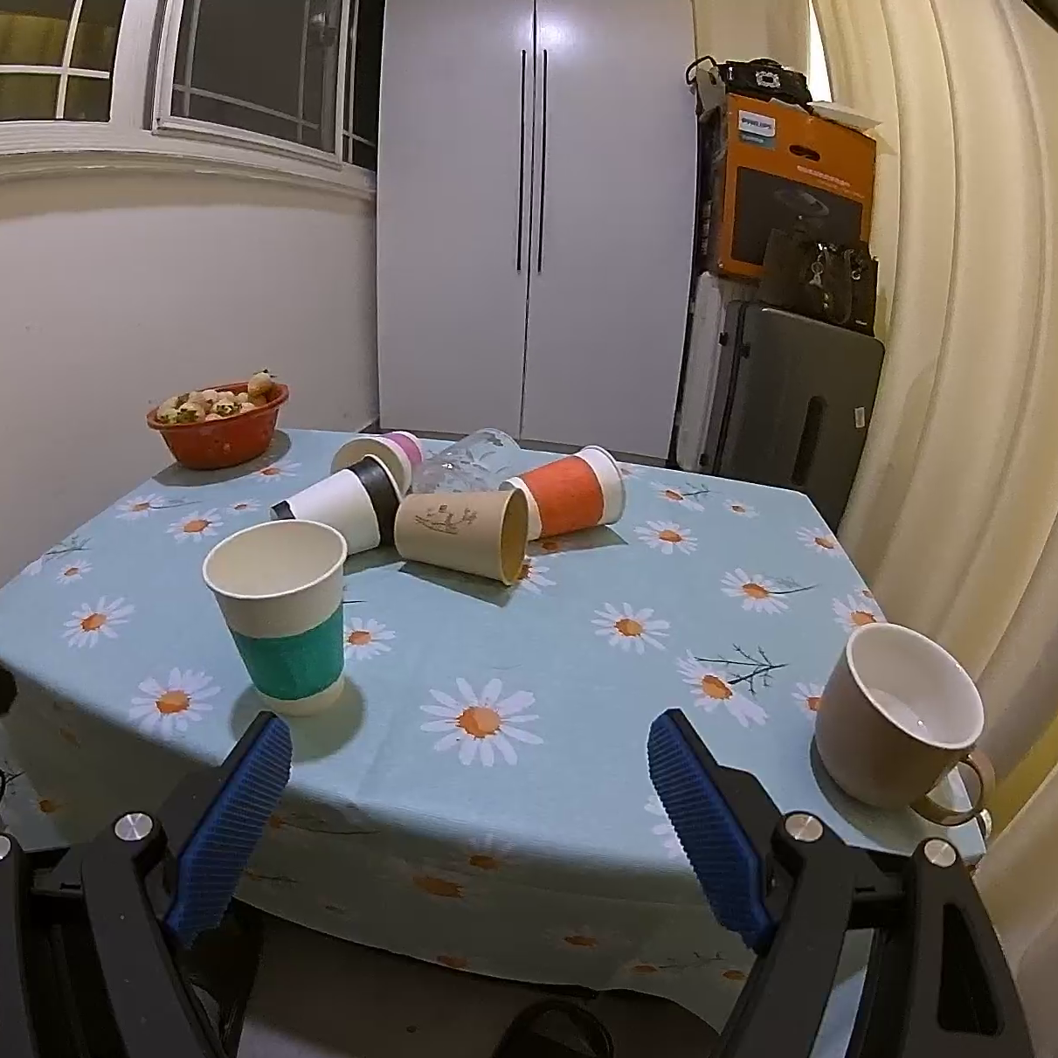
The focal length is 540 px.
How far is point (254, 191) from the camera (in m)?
0.916
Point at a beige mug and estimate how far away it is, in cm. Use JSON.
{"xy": [887, 664], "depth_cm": 25.3}
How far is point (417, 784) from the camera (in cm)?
25.3
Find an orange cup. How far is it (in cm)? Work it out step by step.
Position in the image: (581, 490)
Edges: (553, 461), (582, 529)
Size in the image = sqrt((582 - 553)^2 + (529 - 461)^2) = 74 px
Real size ≈ 6.1 cm
Depth = focal length * real size / size in the image = 540 * 6.1 / 74 = 44.5 cm
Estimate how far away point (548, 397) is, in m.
1.672
